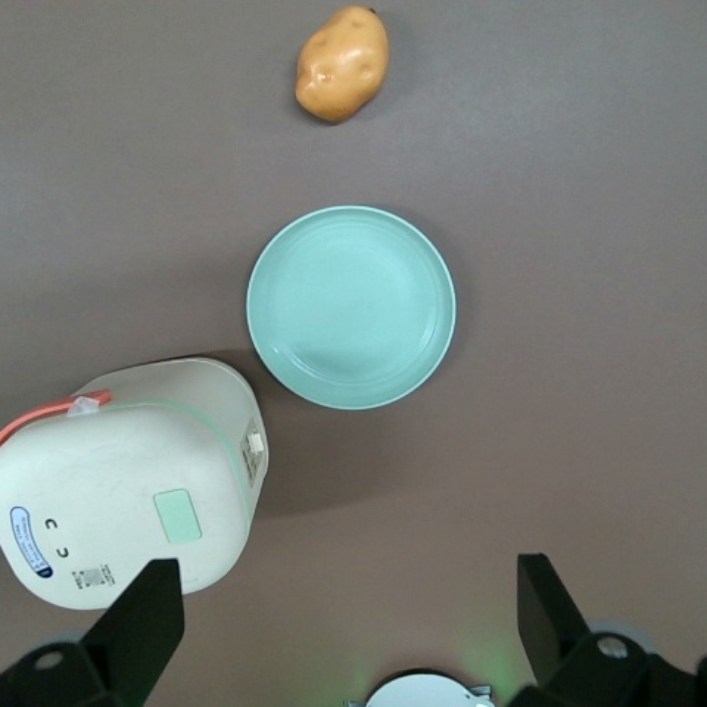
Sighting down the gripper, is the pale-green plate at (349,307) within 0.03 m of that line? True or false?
False.

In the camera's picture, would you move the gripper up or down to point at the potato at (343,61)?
up

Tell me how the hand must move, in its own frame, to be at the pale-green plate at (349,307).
0.033 m to the left, then 0.047 m up, then 0.417 m forward.

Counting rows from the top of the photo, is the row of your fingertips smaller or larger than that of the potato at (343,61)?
Larger.

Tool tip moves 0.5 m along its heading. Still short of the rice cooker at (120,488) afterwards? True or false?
False.

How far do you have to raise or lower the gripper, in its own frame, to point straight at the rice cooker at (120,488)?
0.078 m down.

